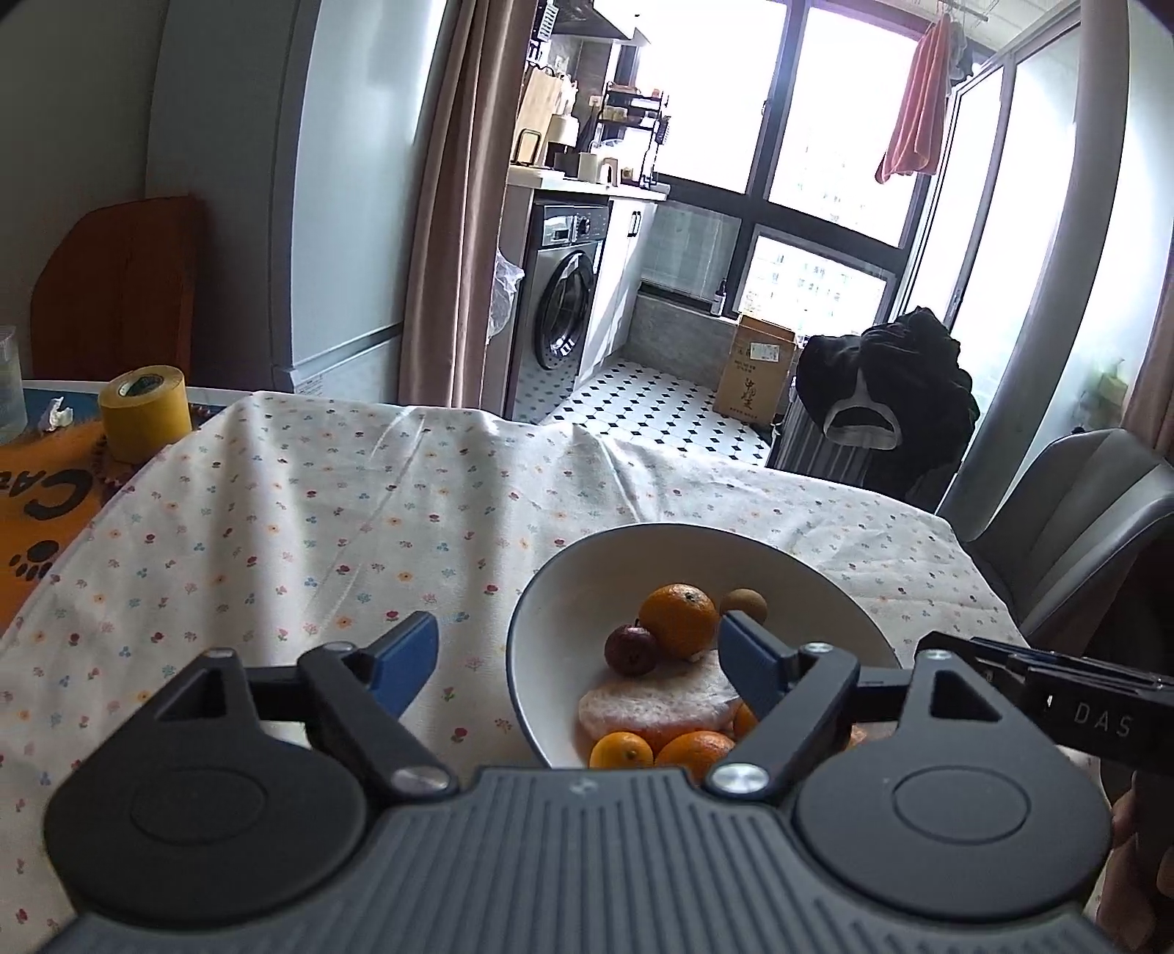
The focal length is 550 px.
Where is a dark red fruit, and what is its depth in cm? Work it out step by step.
Location: (629, 648)
Opposite edges: (606, 663), (655, 639)
Size in the image = √((655 − 606)² + (663 − 639)²) = 55 px
Actual size ≈ 2.6 cm
Distance = focal length × actual size / size in the image = 550 × 2.6 / 55 = 26.0 cm
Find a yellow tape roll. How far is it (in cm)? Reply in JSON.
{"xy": [145, 413], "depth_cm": 30.6}
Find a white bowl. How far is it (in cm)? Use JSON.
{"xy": [587, 588], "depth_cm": 27.5}
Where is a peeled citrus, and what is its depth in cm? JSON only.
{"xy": [657, 705], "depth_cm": 22.5}
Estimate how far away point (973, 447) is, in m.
1.051
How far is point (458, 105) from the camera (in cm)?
86.6
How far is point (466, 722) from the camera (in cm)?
22.1
